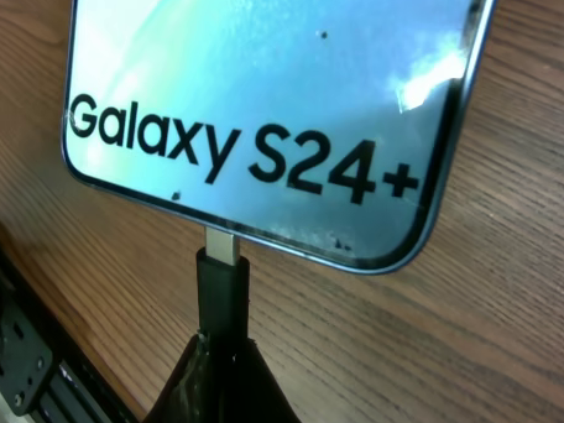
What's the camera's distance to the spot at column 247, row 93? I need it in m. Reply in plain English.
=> Looking through the camera, the spot at column 247, row 93 is about 0.063 meters away.
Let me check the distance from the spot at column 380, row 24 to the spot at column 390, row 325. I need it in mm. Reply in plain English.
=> Straight-line distance, the spot at column 380, row 24 to the spot at column 390, row 325: 201 millimeters.
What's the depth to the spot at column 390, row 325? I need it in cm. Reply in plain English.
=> Measured from the camera, the spot at column 390, row 325 is 23.1 centimeters away.
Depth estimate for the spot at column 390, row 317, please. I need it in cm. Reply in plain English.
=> The spot at column 390, row 317 has a depth from the camera of 23.1 centimeters.
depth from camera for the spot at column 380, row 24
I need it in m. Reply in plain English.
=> Seen from the camera, the spot at column 380, row 24 lies at a depth of 0.057 meters.
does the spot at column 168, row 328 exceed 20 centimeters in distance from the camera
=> Yes
